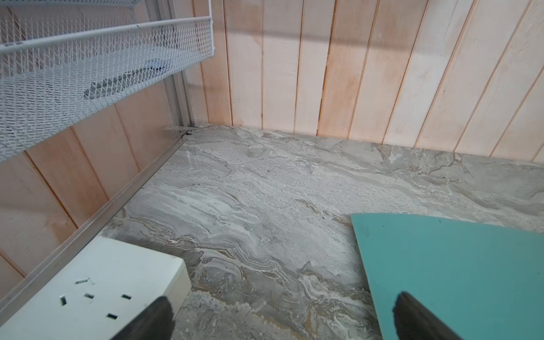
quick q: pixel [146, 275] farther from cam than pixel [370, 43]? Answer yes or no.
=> no
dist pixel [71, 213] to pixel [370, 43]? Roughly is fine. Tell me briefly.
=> Somewhere around 51 cm.
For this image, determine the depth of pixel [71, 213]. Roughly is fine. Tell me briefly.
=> That's 31 cm.
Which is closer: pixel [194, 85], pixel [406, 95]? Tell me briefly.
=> I'd say pixel [406, 95].
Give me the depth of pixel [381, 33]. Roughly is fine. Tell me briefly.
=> About 38 cm from the camera.
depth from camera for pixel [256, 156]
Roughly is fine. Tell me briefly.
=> Maybe 38 cm.
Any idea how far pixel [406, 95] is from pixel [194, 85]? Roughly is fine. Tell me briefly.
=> About 42 cm, straight-line.
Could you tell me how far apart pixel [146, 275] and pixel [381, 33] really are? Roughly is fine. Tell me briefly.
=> Around 45 cm, point to point.
